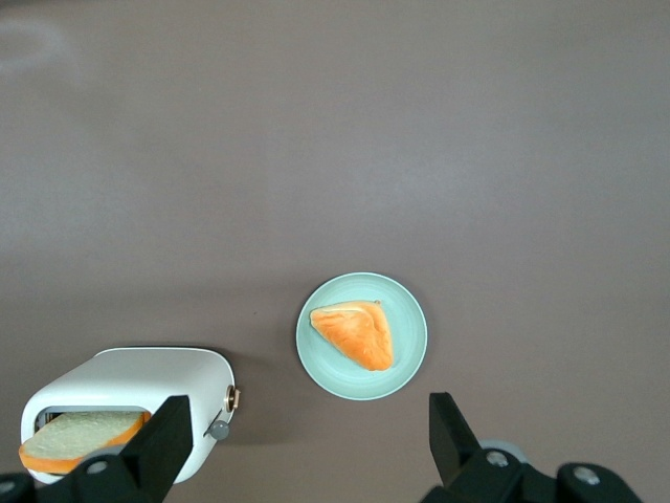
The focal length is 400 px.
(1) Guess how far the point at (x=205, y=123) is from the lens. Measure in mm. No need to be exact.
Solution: 614 mm
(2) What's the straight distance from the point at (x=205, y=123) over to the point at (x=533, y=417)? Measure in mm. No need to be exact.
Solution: 696 mm
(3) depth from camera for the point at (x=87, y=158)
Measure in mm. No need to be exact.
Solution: 619 mm
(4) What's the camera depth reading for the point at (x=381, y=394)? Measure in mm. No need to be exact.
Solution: 627 mm
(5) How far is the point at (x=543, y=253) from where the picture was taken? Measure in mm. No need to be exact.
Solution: 626 mm
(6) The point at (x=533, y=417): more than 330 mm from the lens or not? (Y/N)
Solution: Y
